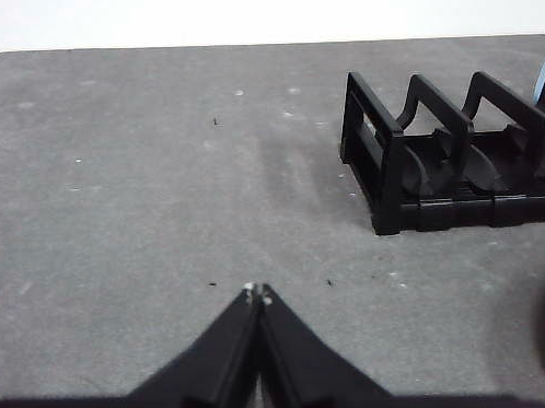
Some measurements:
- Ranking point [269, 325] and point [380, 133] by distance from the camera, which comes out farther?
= point [380, 133]
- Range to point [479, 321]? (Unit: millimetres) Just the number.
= 285
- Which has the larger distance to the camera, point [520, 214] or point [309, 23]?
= point [309, 23]
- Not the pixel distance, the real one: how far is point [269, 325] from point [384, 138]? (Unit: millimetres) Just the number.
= 236
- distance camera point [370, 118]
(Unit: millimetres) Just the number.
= 349
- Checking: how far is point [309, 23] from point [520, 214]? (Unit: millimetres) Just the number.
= 488
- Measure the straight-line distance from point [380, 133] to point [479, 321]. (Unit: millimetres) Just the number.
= 128
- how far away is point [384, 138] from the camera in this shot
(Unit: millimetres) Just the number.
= 319
